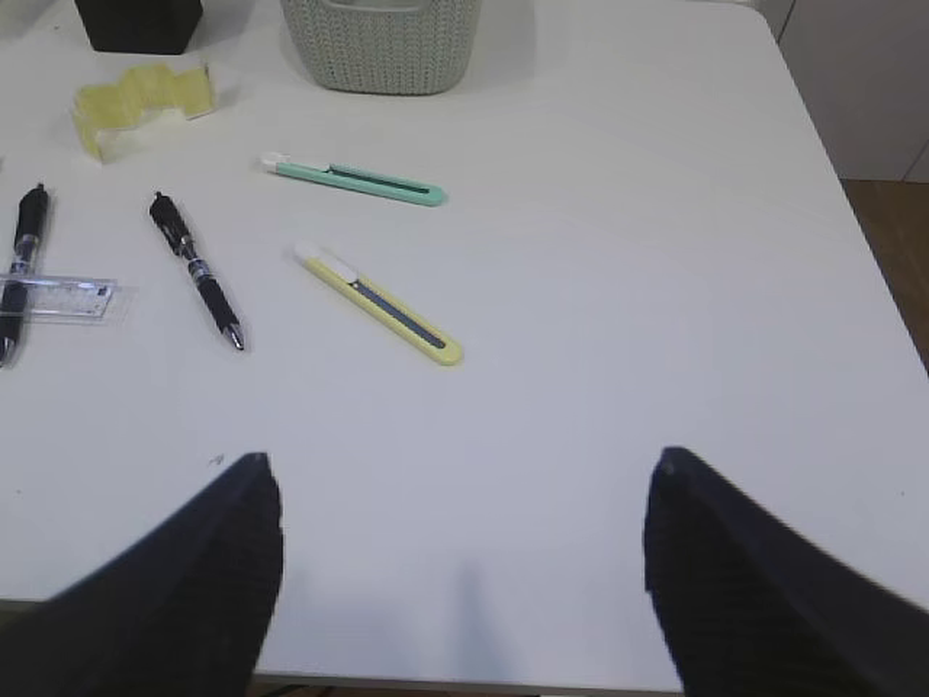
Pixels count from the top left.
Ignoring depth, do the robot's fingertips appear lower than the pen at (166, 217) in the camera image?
Yes
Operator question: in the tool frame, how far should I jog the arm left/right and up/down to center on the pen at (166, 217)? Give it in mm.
Left: 180 millimetres / down: 55 millimetres
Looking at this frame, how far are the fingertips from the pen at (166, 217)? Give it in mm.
Roughly 394 millimetres
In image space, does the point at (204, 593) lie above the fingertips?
No
